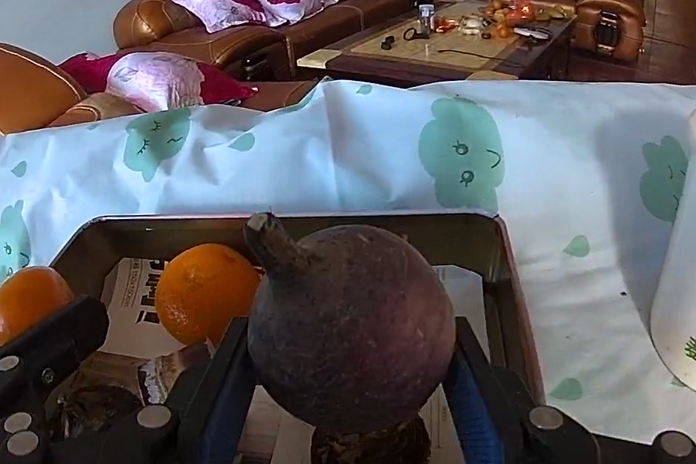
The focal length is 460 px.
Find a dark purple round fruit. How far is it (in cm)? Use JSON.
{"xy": [350, 320], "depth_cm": 8.7}
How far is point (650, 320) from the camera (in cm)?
17.5
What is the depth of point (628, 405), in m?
0.147
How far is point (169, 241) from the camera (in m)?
0.215
